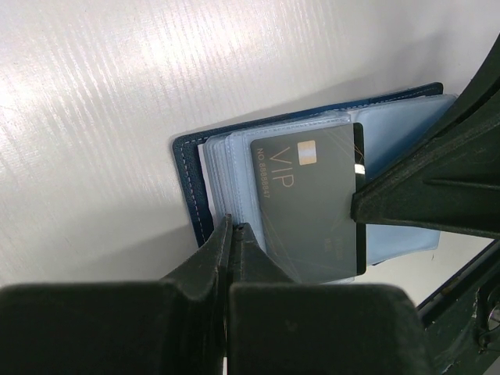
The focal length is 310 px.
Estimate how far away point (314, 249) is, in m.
0.161
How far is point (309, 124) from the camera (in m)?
0.143
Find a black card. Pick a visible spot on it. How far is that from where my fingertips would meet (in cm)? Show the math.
Where the fingertips would meet: at (238, 229), depth ≈ 14.9 cm
Black card: at (309, 172), depth ≈ 14.7 cm
Forward = object depth - fingertip depth = 14.7 - 14.9 = -0.2 cm
Right of the fingertips ≈ 3.4 cm
Down from the fingertips ≈ -2.8 cm
Straight-line distance = √(forward² + right² + down²) = √((-0.2)² + 3.4² + (-2.8)²) = 4.4 cm
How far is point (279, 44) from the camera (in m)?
0.154
